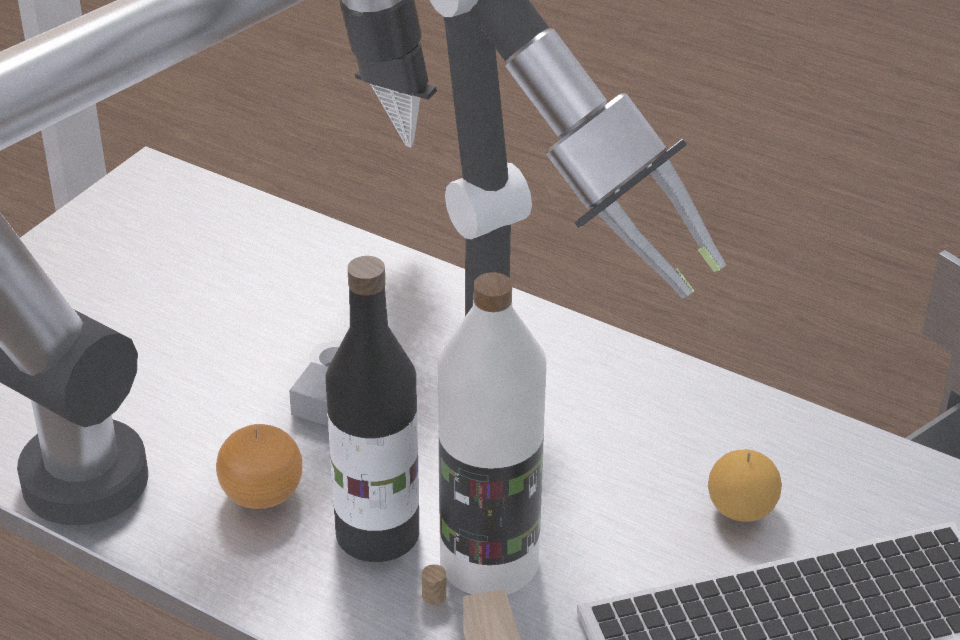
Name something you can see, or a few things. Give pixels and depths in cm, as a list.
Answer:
- bottle [373, 427]: 147.8 cm

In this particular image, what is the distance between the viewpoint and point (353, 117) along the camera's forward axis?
3.487 meters

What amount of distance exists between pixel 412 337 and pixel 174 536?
1.140 ft

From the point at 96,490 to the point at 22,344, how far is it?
0.185 m

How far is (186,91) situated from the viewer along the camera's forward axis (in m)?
3.556

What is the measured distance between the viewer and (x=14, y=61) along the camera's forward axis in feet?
4.493

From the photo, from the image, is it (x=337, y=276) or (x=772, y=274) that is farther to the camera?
(x=772, y=274)

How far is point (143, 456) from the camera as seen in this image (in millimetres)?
1637

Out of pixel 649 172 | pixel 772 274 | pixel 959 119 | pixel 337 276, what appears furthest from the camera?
pixel 959 119

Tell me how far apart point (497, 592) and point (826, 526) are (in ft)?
1.073

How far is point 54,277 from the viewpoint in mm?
1894

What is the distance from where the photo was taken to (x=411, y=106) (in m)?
1.846

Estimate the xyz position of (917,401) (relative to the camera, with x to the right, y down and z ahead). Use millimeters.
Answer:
(700, 130, 2854)

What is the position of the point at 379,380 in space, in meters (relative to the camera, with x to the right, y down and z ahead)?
(-0.082, 0.049, 1.458)

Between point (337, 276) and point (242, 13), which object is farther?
point (337, 276)

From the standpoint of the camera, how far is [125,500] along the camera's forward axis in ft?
5.306

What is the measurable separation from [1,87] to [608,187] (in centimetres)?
46.7

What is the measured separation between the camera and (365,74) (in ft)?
6.034
